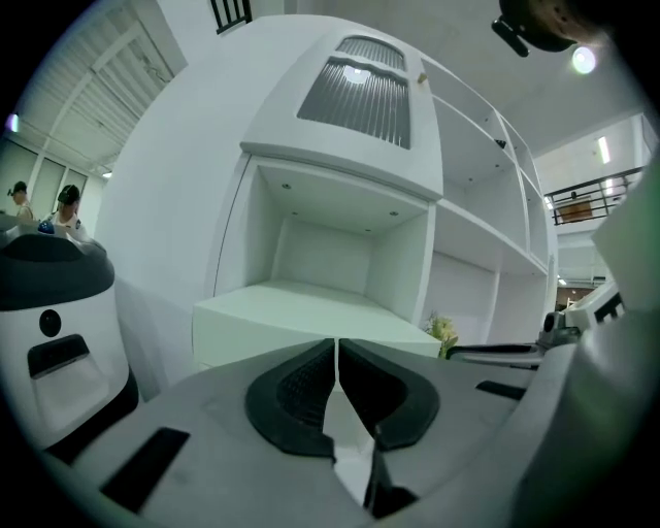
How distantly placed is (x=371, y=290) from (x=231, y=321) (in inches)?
12.22

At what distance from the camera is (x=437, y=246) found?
0.415 meters

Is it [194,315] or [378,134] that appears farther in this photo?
[378,134]

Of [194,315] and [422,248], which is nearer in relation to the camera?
[194,315]

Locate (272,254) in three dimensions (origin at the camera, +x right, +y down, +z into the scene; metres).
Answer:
(-0.142, -0.021, 0.358)

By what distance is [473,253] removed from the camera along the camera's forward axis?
1.225ft

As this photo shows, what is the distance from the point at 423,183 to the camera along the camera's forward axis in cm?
18.5

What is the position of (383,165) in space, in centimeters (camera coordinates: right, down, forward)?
(6.5, -12.6, 17.7)

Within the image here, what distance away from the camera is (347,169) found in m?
0.183

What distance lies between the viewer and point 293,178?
0.654 ft

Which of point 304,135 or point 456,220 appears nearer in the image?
point 304,135

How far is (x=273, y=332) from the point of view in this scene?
122 millimetres

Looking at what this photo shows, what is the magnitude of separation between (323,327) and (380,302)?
20.1 centimetres

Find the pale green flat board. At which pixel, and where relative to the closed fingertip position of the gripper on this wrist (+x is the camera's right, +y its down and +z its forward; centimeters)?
(299,315), offset (-4.1, -0.1, 3.9)

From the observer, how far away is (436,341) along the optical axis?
0.136 m

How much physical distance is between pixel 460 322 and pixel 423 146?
62.0cm

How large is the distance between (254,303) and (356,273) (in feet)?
0.987

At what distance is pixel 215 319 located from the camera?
103 millimetres
